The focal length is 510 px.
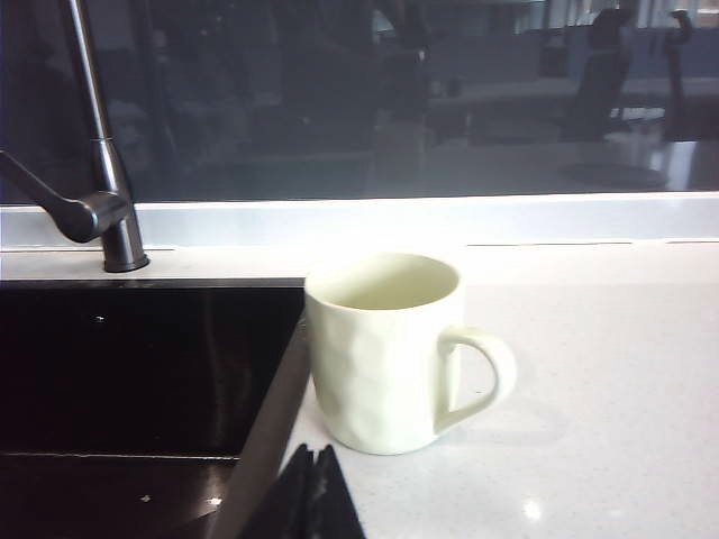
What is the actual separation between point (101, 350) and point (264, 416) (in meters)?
0.30

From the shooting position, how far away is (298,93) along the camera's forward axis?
0.59 metres

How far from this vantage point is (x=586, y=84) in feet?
1.83

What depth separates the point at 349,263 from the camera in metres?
0.31

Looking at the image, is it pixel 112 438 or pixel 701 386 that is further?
pixel 112 438

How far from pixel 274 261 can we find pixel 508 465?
0.38 metres

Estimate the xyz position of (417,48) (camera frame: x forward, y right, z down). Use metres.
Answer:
(0.561, 0.056, -0.240)

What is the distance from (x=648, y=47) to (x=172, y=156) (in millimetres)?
548

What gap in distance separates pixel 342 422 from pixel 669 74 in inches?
20.47

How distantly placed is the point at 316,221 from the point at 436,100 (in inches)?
7.69

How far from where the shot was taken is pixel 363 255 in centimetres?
31.6

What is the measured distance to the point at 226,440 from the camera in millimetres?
558

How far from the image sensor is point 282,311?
0.51 meters

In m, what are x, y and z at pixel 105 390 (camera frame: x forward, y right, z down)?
(0.548, -0.279, 0.131)

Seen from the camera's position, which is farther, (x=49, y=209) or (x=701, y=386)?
(x=49, y=209)

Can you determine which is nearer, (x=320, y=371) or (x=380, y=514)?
(x=380, y=514)

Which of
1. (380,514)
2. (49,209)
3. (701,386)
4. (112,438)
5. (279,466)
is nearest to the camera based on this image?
(380,514)

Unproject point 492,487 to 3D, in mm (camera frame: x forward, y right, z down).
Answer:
(258, 64, 111)

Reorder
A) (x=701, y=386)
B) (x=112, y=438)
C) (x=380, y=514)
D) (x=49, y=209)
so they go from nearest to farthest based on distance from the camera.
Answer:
(x=380, y=514)
(x=701, y=386)
(x=49, y=209)
(x=112, y=438)

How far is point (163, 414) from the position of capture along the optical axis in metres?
0.55

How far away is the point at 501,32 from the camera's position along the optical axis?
1.799ft

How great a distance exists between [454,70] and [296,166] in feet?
0.69

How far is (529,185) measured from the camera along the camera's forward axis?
1.966 ft
